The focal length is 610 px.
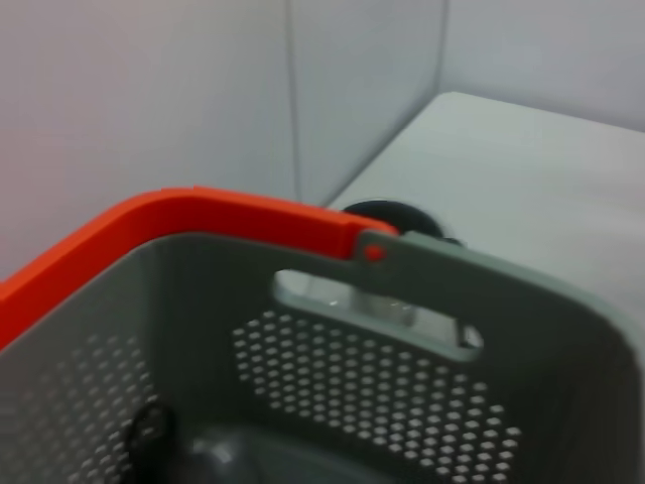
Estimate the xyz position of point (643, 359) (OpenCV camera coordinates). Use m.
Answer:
(0.133, 0.046, 0.252)

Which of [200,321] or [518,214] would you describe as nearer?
[200,321]

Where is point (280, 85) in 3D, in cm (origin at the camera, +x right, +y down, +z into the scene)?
(-2.8, -13.0, 49.6)

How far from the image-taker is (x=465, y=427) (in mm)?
341

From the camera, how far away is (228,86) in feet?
1.430

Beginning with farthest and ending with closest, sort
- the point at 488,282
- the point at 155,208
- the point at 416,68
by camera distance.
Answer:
the point at 416,68, the point at 155,208, the point at 488,282

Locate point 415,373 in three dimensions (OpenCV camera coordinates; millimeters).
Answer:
(55, 70, 338)

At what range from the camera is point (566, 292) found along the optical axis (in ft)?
0.861

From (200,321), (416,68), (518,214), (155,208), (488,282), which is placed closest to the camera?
(488,282)

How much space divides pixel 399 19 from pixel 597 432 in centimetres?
50.4

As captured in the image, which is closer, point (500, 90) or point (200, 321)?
point (200, 321)

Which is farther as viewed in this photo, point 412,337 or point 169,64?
point 169,64

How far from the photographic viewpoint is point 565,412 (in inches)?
11.65

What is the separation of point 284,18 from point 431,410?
0.308m

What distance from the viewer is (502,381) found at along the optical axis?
310mm

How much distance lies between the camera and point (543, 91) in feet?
2.650

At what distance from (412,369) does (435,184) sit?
1.208 feet

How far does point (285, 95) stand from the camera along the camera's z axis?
50.8cm

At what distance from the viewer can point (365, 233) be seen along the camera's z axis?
0.988ft

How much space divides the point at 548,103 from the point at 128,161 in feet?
2.046

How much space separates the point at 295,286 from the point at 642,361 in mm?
315

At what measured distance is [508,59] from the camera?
806mm

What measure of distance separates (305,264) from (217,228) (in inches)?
2.01
